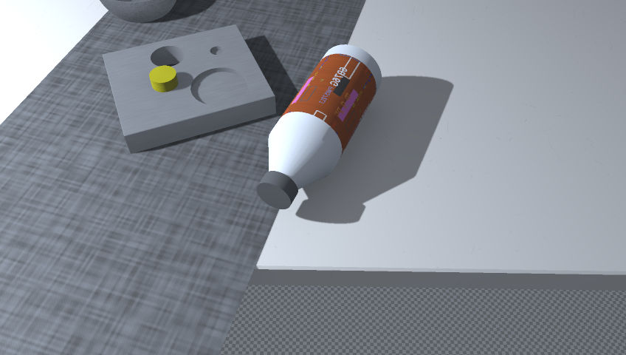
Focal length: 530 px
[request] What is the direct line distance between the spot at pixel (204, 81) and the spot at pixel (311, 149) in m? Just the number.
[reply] 0.159
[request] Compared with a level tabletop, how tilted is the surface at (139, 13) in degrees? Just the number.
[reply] 70
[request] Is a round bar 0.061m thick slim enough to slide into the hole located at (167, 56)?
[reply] Nope
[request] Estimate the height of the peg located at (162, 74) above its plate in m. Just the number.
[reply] 0.012
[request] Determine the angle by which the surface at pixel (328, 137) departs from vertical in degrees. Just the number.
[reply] 45
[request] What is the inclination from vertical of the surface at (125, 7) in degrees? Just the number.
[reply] 8
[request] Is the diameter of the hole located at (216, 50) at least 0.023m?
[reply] Nope
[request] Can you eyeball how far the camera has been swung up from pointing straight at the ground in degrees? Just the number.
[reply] 39
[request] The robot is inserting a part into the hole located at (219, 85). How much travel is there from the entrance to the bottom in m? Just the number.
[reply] 0.005
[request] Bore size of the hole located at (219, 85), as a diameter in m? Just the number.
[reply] 0.054
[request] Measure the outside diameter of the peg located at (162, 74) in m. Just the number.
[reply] 0.025
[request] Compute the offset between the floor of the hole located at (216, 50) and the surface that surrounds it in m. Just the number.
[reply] 0.005
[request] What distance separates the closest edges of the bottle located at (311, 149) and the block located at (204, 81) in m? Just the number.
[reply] 0.025
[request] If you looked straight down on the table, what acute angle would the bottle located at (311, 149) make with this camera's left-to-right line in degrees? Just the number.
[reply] 66
